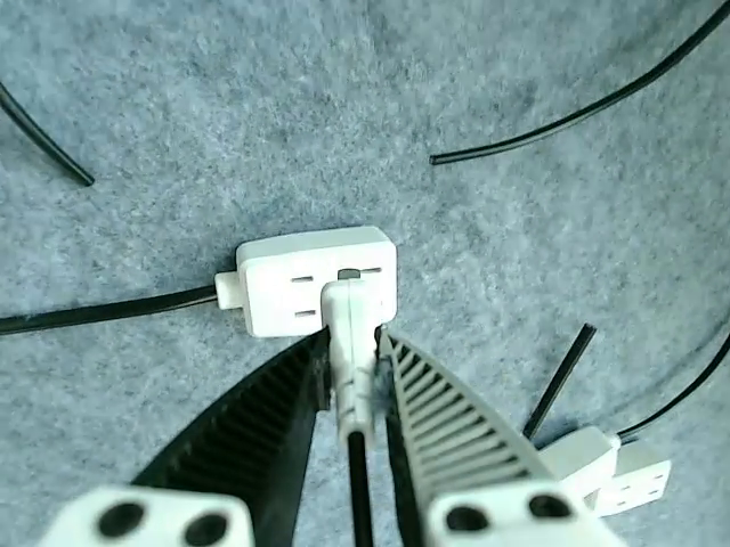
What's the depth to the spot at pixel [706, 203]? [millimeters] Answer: 235 mm
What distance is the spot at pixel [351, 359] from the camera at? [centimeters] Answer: 12.0 cm
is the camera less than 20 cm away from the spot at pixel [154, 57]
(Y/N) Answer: Y
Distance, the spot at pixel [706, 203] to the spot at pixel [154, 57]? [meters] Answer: 0.234 m
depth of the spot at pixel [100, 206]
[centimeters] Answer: 14.7 cm
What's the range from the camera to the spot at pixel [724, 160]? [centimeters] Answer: 22.9 cm
